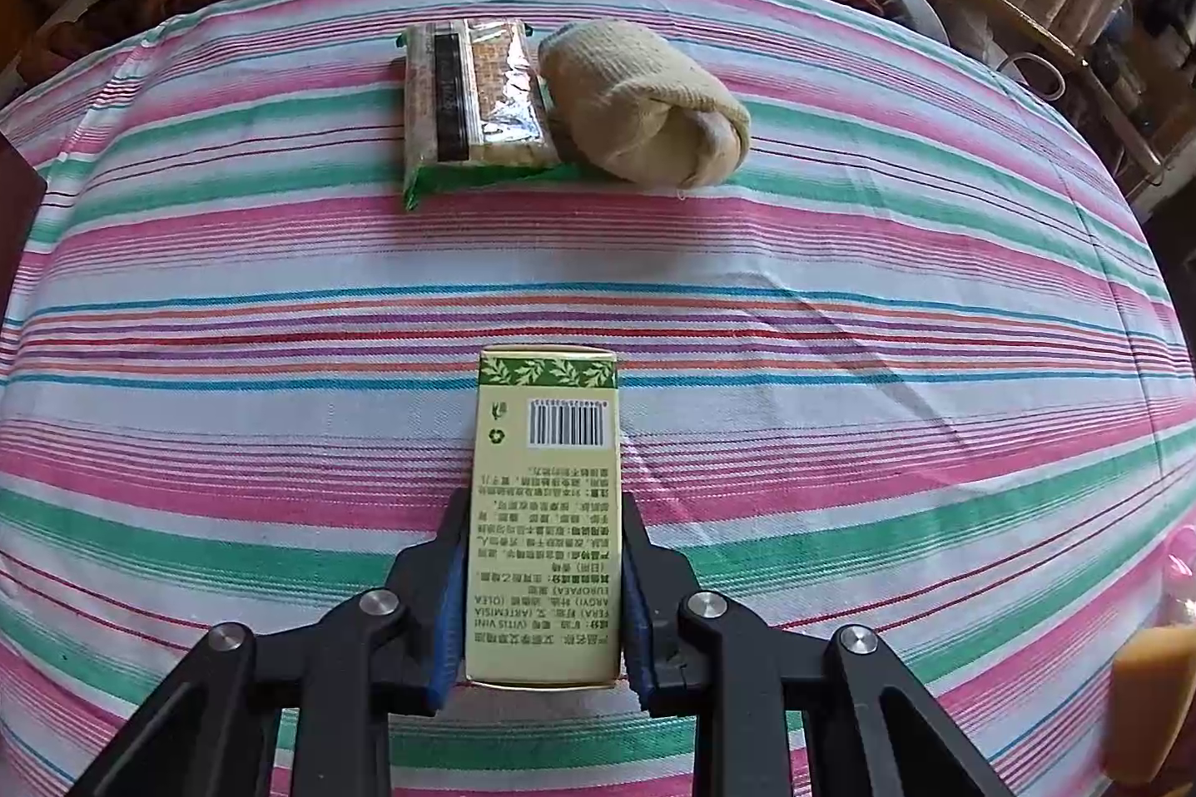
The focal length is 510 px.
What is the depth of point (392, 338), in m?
0.14
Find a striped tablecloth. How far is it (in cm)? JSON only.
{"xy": [875, 290], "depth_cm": 15.9}
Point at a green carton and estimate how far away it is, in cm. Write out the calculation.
Pixel: (546, 482)
Edges: (471, 514), (621, 517)
Apparent size = √((621 - 471)² + (517 - 514)²) = 150 px
Real size ≈ 3.0 cm
Depth = focal length × real size / apparent size = 510 × 3.0 / 150 = 10.2 cm
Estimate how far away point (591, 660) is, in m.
0.09
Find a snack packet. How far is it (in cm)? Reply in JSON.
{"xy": [475, 107], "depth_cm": 15.9}
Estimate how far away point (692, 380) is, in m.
0.14
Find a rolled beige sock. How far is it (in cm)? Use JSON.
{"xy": [642, 103], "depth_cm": 13.5}
